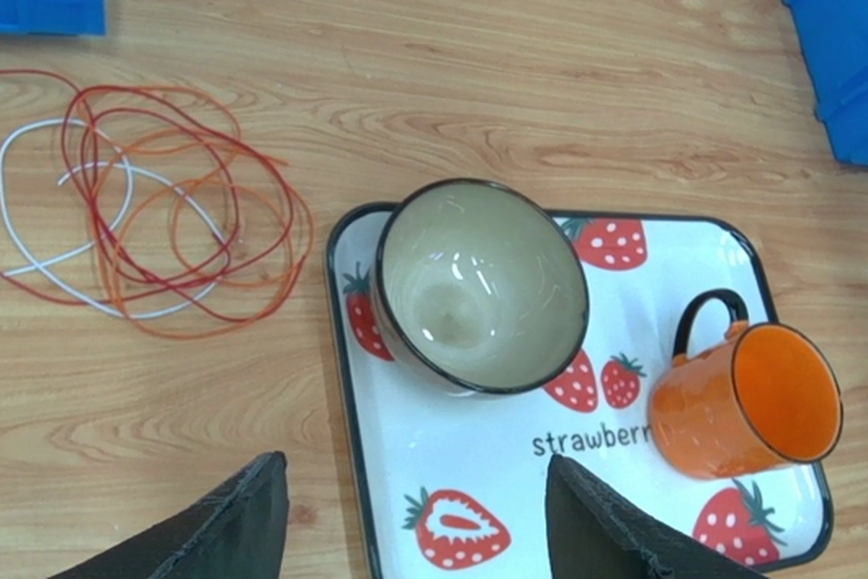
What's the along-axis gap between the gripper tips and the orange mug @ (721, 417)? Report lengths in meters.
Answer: 0.176 meters
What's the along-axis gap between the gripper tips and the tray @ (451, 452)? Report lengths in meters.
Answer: 0.162 meters
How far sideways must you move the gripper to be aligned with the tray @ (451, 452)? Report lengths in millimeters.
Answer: Right: 18 millimeters
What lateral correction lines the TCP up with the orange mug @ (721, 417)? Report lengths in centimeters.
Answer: Right: 18.0 centimeters
